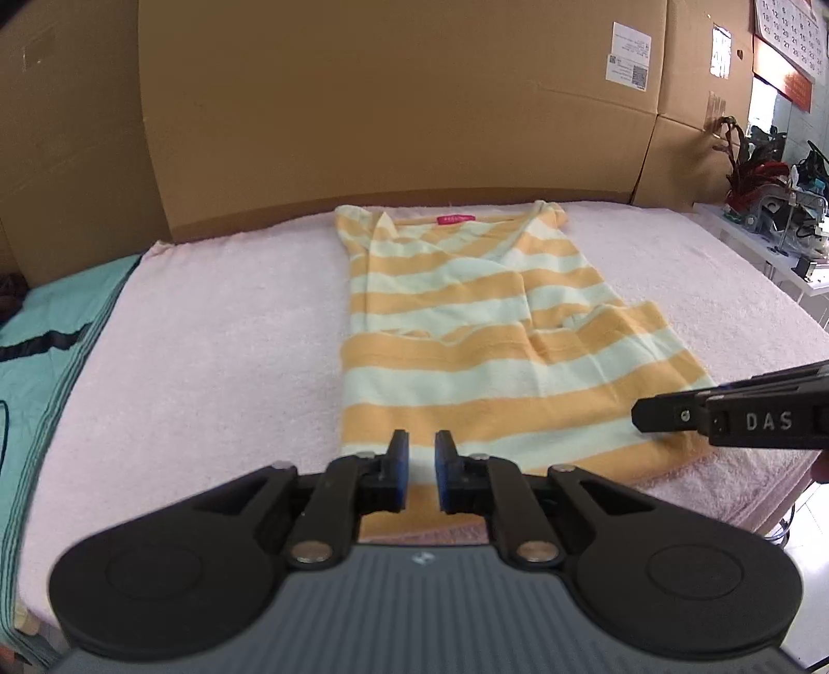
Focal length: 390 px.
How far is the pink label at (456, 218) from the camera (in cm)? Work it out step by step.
Real span ≈ 4.1 cm
Edge pixels: (436, 221), (474, 216)
Span in pixels = √((474 − 436)² + (221 − 216)²) = 38 px
Distance = focal length × real span / span in pixels = 390 × 4.1 / 38 = 42.1 cm
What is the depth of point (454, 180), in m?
0.436
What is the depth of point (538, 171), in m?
0.451
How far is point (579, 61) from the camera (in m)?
0.348
